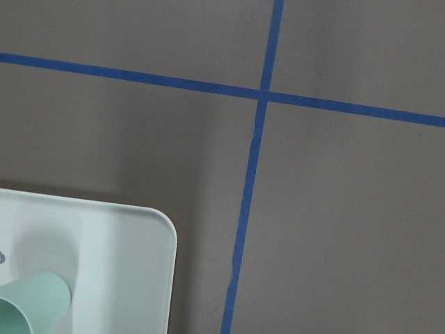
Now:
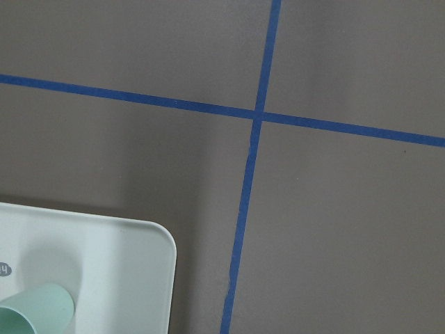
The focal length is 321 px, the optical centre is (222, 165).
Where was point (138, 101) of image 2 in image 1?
[135, 80]
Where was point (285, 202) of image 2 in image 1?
[291, 187]
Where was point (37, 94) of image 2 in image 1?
[28, 72]
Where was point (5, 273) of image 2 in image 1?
[0, 260]
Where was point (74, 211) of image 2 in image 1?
[69, 197]
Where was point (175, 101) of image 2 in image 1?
[175, 80]
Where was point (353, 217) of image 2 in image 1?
[363, 203]
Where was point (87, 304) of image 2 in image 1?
[85, 293]
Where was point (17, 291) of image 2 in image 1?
[11, 279]
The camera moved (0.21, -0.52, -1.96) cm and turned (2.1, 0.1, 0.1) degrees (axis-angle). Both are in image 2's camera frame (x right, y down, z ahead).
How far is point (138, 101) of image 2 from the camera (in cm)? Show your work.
In image 1: (135, 80)
Lens distortion: small
With the camera's turn undone = (135, 80) rotated by (-2.1, -0.1, -0.1) degrees = (135, 93)
Shift in y = 93 - 101 = -8 px, too small to triangulate
Depth by eye: about 36.3 cm
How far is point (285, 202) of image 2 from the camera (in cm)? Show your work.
In image 1: (291, 187)
Lens distortion: small
With the camera's turn undone = (291, 187) rotated by (-2.1, -0.1, -0.1) degrees = (291, 199)
Shift in x = 291 - 285 = 6 px, too small to triangulate
Depth by eye: about 35.9 cm
